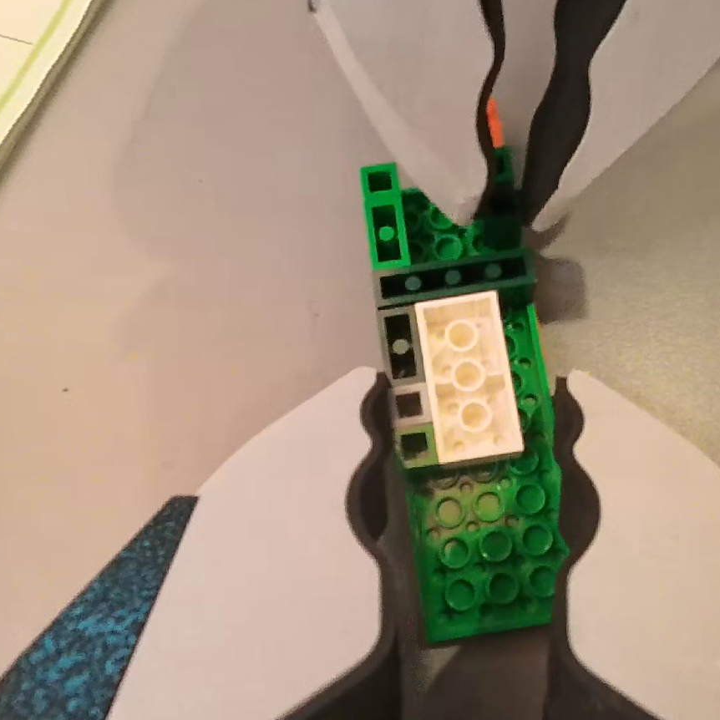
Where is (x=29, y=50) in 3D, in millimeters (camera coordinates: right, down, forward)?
(-80, -75, 196)

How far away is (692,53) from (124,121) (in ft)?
0.45

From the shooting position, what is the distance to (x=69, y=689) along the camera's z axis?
0.231 ft

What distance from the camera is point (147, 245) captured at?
172 mm

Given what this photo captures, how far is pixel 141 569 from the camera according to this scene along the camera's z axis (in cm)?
8.5

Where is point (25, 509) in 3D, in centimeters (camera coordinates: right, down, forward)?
(-6.7, 3.3, 15.1)

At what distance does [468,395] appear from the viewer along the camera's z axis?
129 mm

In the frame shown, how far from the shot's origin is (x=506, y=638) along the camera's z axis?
0.416 ft

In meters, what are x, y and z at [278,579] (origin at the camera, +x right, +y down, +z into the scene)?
(-0.009, 0.027, 0.081)

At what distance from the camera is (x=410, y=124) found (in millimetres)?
111

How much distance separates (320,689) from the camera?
0.07 m

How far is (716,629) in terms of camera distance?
66 millimetres

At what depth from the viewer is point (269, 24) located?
194mm
